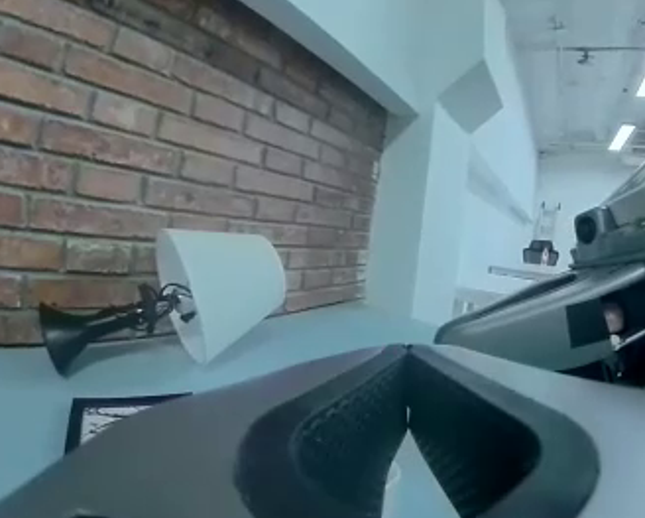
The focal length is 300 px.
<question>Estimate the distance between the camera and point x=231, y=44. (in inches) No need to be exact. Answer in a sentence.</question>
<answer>It's 21 in away.</answer>
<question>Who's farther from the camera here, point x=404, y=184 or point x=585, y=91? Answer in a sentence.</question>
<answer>Point x=585, y=91 lies farther out.</answer>
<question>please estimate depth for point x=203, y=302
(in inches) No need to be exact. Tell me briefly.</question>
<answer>Around 16 in.</answer>
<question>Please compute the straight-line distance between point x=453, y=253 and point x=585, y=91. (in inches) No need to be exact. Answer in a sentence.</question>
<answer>I'd say 137 in.</answer>
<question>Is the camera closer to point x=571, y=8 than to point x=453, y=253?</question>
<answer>No</answer>
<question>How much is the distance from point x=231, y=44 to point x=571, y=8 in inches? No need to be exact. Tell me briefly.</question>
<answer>Straight line: 111 in.</answer>
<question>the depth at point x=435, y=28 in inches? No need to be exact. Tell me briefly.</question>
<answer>Looks like 32 in.</answer>
